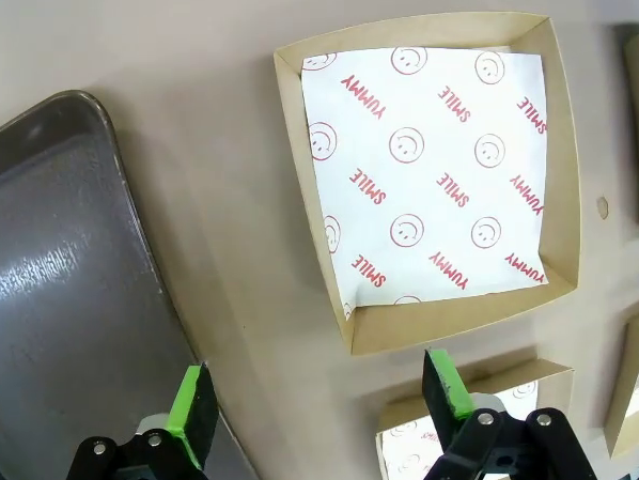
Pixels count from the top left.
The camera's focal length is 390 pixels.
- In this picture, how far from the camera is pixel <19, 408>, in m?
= 0.226
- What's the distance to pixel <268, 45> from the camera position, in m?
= 0.168
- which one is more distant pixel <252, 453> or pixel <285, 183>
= pixel <252, 453>
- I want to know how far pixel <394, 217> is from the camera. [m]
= 0.194
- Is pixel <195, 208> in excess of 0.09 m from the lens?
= Yes
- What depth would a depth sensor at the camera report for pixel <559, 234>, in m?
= 0.184
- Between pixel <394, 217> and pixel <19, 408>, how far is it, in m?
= 0.323
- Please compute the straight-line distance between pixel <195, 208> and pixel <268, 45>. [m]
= 0.089
